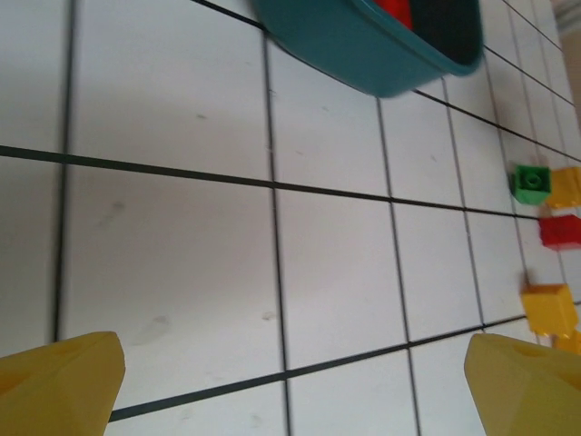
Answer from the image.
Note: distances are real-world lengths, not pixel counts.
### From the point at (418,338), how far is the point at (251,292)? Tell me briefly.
Approximately 5.3 inches.

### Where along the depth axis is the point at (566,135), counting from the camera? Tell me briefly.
About 20.6 inches from the camera.

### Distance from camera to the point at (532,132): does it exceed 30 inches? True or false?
False.

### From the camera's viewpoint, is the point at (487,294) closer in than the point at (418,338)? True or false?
False.

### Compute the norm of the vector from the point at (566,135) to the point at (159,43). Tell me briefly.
23.2 inches or so.

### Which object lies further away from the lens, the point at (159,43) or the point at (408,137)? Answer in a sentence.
That's the point at (408,137).

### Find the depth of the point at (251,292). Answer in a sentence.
The camera is 7.1 inches from the point at (251,292).

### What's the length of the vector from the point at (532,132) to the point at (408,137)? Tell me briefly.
Estimated: 10.6 inches.

